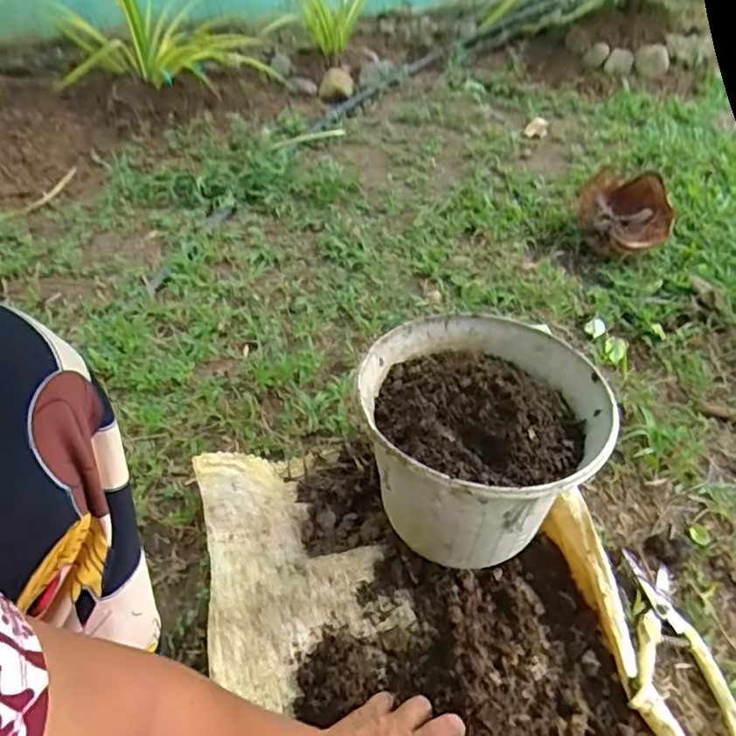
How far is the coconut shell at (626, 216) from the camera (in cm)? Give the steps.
Opposite edges: (577, 212), (674, 212)
True size ≈ 16.5 cm
Size in pixels = 674 − 577 = 97 px
Focal length ≈ 570 px
Depth = focal length × true size ÷ size in pixels = 570 × 16.5 ÷ 97 = 97.0 cm
